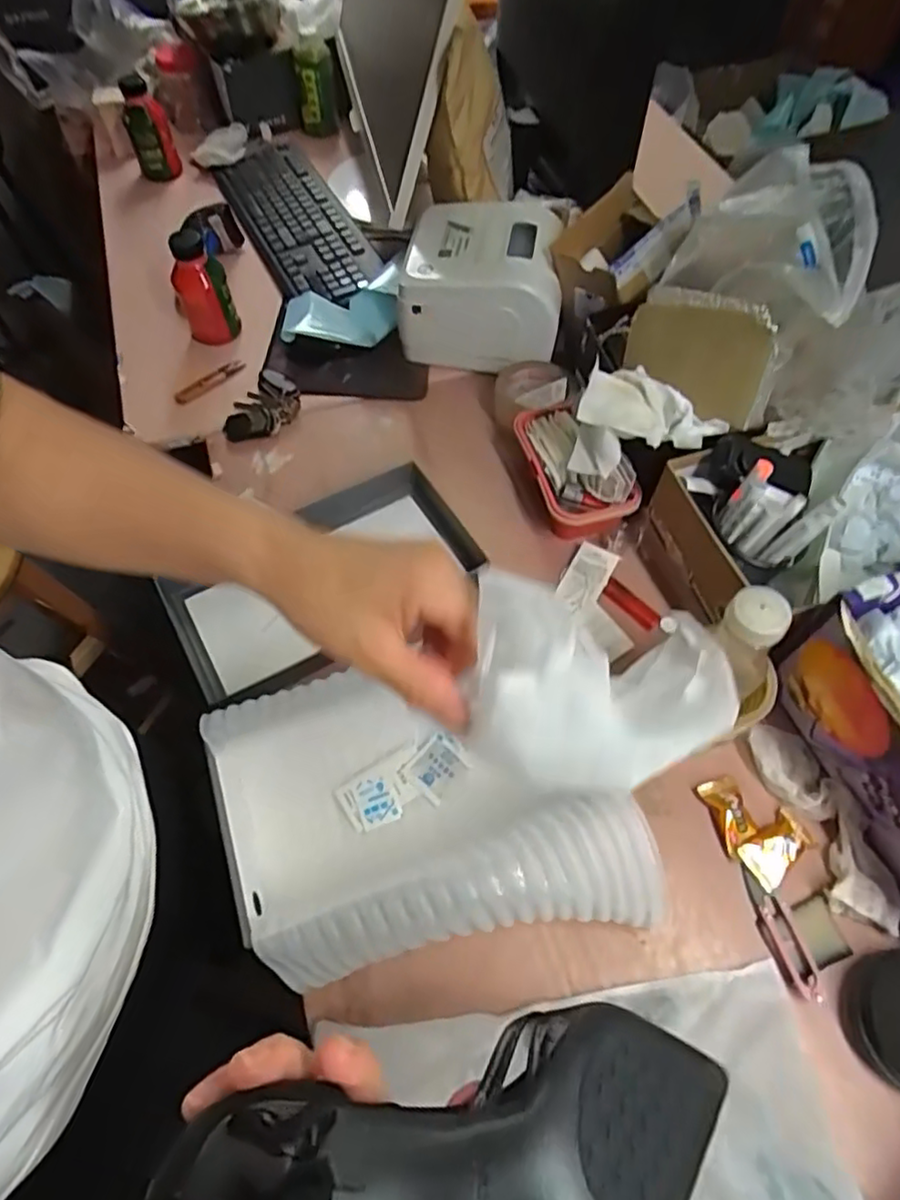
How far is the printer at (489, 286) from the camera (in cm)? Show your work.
Endpoints: (482, 202), (482, 373)
Actual size ≈ 21.8 cm
Size in the image = 373 - 202 = 171 px
Focal length ≈ 630 px
Depth = focal length * actual size / size in the image = 630 * 21.8 / 171 = 80.3 cm
